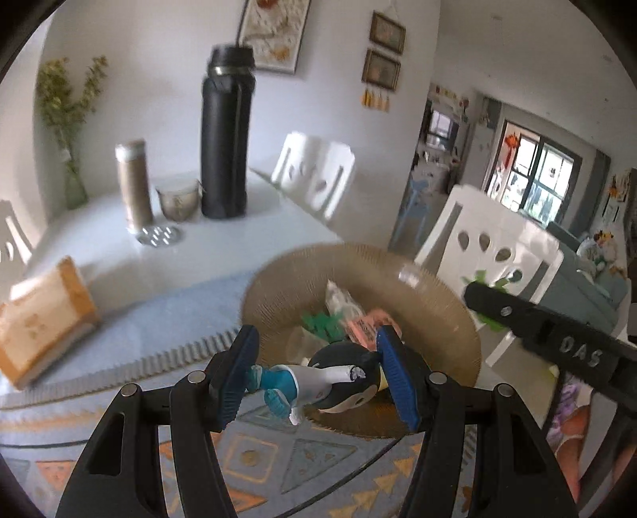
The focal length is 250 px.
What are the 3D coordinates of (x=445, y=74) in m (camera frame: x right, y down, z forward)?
(2.076, -3.076, 2.598)

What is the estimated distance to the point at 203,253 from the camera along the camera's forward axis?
40.4cm

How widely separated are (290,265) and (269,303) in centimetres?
6.0

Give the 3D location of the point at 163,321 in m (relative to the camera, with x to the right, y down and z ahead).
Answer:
(-0.199, 0.072, 0.271)

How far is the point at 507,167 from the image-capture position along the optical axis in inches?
153.07

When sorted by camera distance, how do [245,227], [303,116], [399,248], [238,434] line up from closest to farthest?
[238,434] < [245,227] < [303,116] < [399,248]

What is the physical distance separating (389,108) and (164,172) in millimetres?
1157

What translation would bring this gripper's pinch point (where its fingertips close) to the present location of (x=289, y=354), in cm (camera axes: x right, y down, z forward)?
(-2.8, 5.8, 11.7)

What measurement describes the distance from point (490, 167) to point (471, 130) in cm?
85.9

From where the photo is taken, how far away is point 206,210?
502 millimetres

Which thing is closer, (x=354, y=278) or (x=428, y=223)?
(x=354, y=278)

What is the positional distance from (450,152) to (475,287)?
4851 millimetres

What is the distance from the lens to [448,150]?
366.7 centimetres

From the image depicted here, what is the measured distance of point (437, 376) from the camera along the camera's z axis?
0.240ft

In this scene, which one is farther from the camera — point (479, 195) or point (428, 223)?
point (428, 223)

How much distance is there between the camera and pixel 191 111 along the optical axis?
25.28 inches

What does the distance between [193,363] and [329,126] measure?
1.090m

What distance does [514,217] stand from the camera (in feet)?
1.481

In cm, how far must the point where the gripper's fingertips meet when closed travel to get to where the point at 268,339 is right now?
13.3

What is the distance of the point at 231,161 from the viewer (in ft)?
1.410

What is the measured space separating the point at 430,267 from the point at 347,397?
64.6 cm

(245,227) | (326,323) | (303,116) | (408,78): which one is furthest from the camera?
(408,78)

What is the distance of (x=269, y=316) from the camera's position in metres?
0.264

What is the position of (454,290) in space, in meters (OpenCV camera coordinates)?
(0.382, 0.066, 0.597)

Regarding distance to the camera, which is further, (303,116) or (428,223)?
(428,223)

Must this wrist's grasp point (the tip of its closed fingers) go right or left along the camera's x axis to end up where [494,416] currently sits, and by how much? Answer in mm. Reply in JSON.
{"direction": "right", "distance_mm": 57}

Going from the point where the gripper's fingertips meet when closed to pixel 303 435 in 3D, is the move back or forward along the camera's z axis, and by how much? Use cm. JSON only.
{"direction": "forward", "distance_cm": 6.3}
